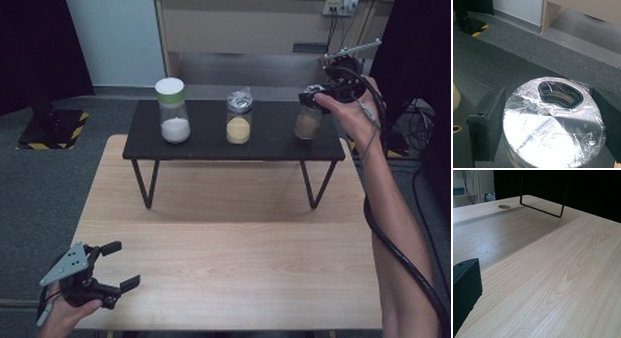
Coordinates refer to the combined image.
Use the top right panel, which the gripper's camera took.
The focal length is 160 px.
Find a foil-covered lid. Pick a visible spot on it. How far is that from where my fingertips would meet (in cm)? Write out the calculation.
Where the fingertips would meet: pixel (547, 97), depth ~ 11.2 cm
Foil-covered lid: pixel (552, 131), depth ~ 7.7 cm
Forward = object depth - fingertip depth = 7.7 - 11.2 = -3.5 cm
Right of the fingertips ~ 0.0 cm
Down from the fingertips ~ 1.5 cm
Straight-line distance = sqrt(forward**2 + right**2 + down**2) = sqrt((-3.5)**2 + 0.0**2 + 1.5**2) = 3.8 cm
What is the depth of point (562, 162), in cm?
6.9
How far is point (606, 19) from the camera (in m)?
1.329
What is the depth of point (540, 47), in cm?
173.4
